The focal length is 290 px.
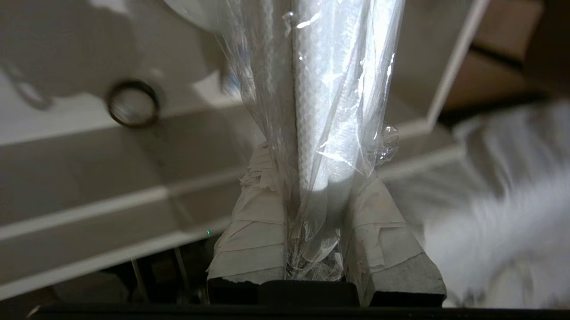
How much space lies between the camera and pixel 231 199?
0.328 metres

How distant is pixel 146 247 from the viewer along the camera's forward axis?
28.4cm

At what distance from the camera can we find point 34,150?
1.200ft

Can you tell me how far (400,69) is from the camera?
0.474 metres

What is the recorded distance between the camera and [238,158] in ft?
1.246

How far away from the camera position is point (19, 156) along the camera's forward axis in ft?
1.188
